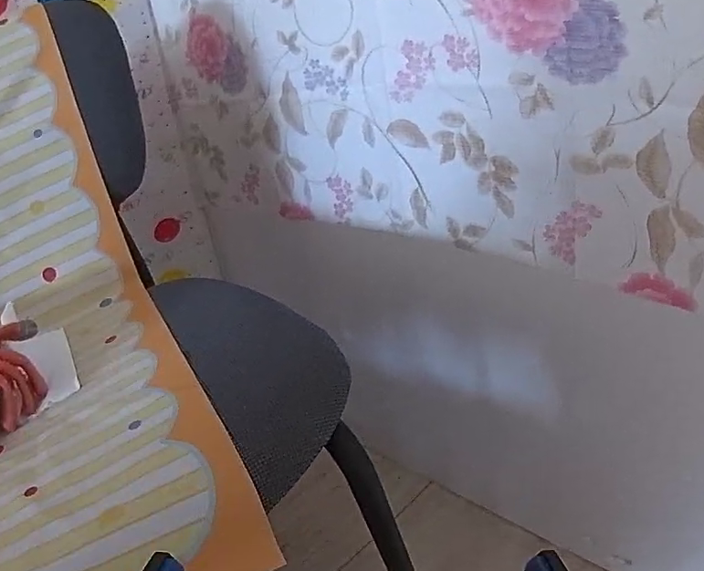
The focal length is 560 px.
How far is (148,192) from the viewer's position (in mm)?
907

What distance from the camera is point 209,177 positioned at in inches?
35.98

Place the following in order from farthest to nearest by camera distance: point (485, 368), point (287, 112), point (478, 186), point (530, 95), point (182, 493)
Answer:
point (287, 112) → point (485, 368) → point (478, 186) → point (530, 95) → point (182, 493)

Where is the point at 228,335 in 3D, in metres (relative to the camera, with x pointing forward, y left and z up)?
(0.394, 0.088, -0.034)

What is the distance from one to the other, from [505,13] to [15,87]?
472mm

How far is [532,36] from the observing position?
45.2 cm

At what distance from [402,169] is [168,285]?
0.937ft

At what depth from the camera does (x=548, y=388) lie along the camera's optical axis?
1.980 ft

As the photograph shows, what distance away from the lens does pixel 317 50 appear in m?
0.64

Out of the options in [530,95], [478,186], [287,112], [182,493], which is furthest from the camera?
[287,112]

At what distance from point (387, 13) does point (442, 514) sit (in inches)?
26.85

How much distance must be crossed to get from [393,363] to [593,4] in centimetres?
54.7

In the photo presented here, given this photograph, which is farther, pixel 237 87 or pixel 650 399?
pixel 237 87

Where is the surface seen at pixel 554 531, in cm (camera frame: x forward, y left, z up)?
(68.3, -28.3, -32.7)

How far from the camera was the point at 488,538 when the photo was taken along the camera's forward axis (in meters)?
0.73

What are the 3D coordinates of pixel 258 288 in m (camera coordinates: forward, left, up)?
(0.957, 0.158, -0.003)

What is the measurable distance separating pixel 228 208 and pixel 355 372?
0.34 meters

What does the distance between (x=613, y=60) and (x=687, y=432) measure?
0.36 meters

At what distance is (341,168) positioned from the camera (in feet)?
2.28

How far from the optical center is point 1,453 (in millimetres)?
327

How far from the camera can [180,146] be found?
3.045 ft

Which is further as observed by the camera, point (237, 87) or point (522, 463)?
point (237, 87)

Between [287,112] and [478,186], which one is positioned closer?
[478,186]
